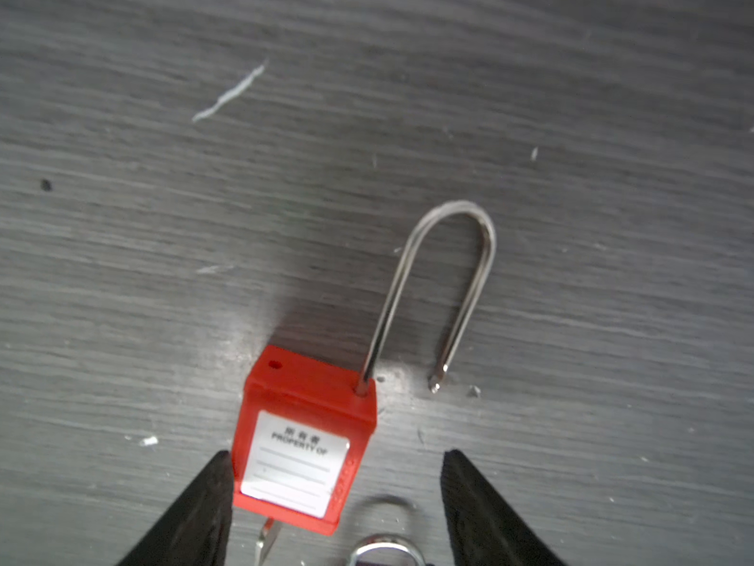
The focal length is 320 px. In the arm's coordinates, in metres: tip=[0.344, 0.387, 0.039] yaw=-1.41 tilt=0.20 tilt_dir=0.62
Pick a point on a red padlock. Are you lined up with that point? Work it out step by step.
Red padlock: at (309, 409)
Where the gripper would land: (337, 465)
Error right in the picture ≈ -0.008 m
Error up in the picture ≈ 0.019 m
Picture right, in the arm's axes = (cos(yaw), sin(yaw)) = (cos(-1.41), sin(-1.41)) = (0.160, -0.987)
Picture up, in the arm's axes = (-sin(yaw), cos(yaw)) = (0.987, 0.160)
Move = error right × picture right + error up × picture up = -0.008 × (0.160, -0.987) + 0.019 × (0.987, 0.160) = (0.017, 0.011) m
Goal = tip + move = (0.344, 0.387) + (0.017, 0.011) = (0.361, 0.398) m
Distance to move = √(0.017² + 0.011²) = 0.02025 m
Lined up (within 0.02 m)? 0.02025 ≥ 0.02, so no
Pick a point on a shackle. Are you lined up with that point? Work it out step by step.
Shackle: at (455, 208)
Where the gripper would land: (337, 465)
Error right in the picture ≈ 0.032 m
Error up in the picture ≈ 0.069 m
Picture right, in the arm's axes = (cos(yaw), sin(yaw)) = (cos(-1.41), sin(-1.41)) = (0.160, -0.987)
Picture up, in the arm's axes = (-sin(yaw), cos(yaw)) = (0.987, 0.160)
Move = error right × picture right + error up × picture up = 0.032 × (0.160, -0.987) + 0.069 × (0.987, 0.160) = (0.073, -0.021) m
Goal = tip + move = (0.344, 0.387) + (0.073, -0.021) = (0.417, 0.366) m
Distance to move = √(0.073² + (-0.021)²) = 0.076 m
Lined up (within 0.02 m)? 0.076 ≥ 0.02, so no
